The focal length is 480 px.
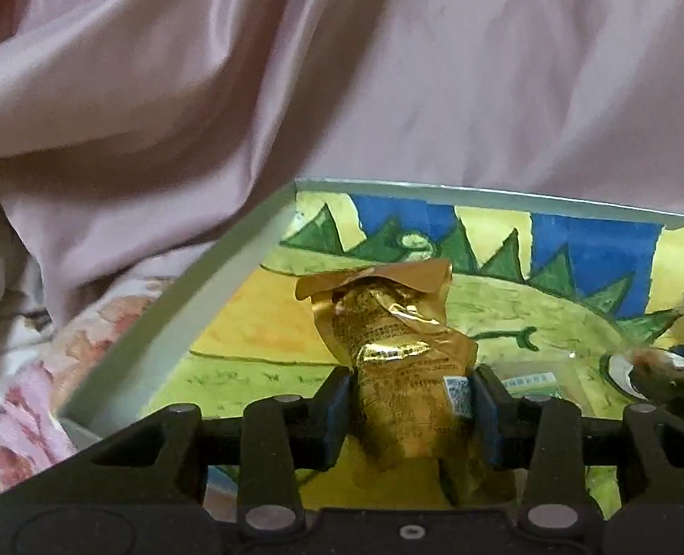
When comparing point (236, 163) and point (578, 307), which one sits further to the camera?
point (236, 163)

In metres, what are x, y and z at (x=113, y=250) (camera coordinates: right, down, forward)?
(-0.166, -0.018, 0.319)

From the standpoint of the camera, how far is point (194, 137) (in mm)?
335

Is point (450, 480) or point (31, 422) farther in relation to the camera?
point (31, 422)

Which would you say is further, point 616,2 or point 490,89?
point 490,89

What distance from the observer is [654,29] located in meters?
0.286

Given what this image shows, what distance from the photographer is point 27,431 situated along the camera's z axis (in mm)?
219

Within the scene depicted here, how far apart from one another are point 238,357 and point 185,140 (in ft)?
0.599

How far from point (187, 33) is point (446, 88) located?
224mm

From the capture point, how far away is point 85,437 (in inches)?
5.86

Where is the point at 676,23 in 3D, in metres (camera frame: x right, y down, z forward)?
(0.261, -0.207, 0.277)

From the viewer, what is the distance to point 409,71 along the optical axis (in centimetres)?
38.9

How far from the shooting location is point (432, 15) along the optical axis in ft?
1.202

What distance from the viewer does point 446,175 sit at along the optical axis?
1.353 feet

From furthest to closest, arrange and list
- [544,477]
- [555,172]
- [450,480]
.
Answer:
[555,172], [450,480], [544,477]

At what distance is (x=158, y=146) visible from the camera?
1.057ft

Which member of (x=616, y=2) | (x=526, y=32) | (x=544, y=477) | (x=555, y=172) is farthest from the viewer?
(x=555, y=172)

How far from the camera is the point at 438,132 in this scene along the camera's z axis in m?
0.401

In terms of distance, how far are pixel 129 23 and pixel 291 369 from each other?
219 millimetres

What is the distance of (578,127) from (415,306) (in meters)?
0.289

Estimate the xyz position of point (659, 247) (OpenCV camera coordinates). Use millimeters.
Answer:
(220, -20, 284)

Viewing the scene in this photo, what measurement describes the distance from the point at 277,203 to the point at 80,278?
15.4 centimetres

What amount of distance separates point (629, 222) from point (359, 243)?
0.193m
